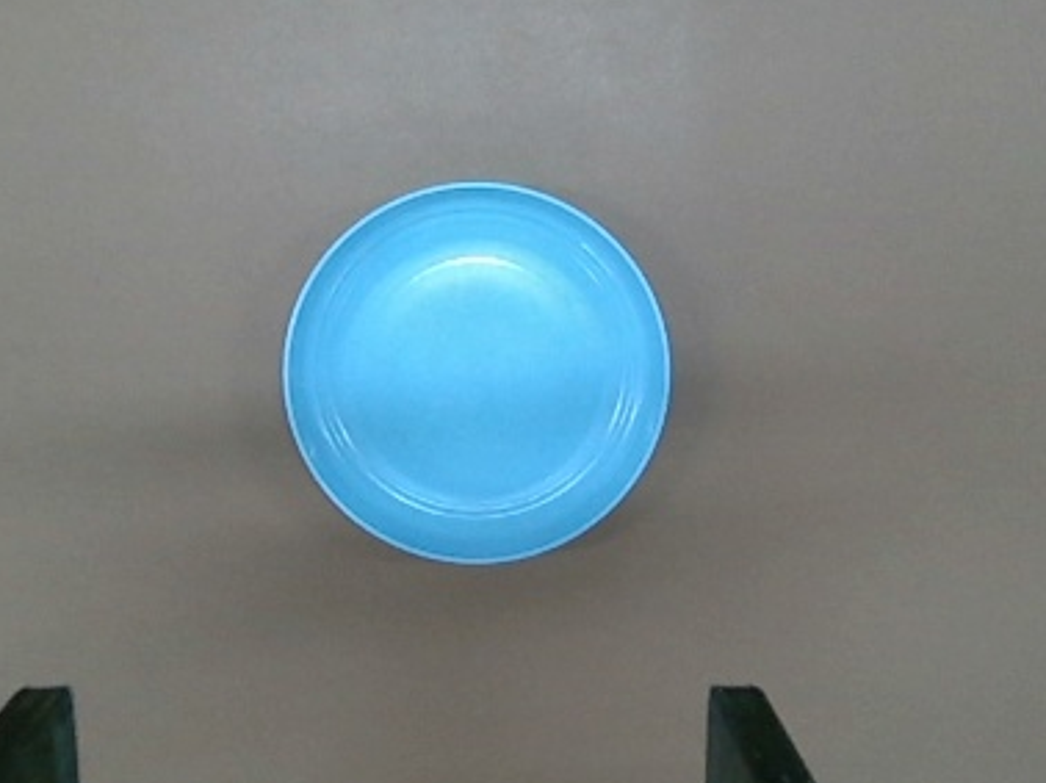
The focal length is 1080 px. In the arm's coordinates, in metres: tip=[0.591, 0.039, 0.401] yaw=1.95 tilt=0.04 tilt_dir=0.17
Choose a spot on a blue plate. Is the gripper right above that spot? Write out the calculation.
Blue plate: at (474, 361)
Going straight down, the gripper lands at: (449, 327)
Gap right in the picture ≈ 0.012 m
Gap up in the picture ≈ -0.018 m
Picture right, in the arm's axes = (cos(yaw), sin(yaw)) = (cos(1.95), sin(1.95)) = (-0.370, 0.929)
Picture up, in the arm's axes = (-sin(yaw), cos(yaw)) = (-0.929, -0.370)
Move = gap right · picture right + gap up · picture up = 0.012 · (-0.370, 0.929) + (-0.018) · (-0.929, -0.370) = (0.012, 0.018) m
Target = tip + move = (0.591, 0.039) + (0.012, 0.018) = (0.603, 0.057) m
Length of the move = √(0.012² + 0.018²) = 0.022 m
Lined up (within 0.02 m)? 0.022 ≥ 0.02, so no
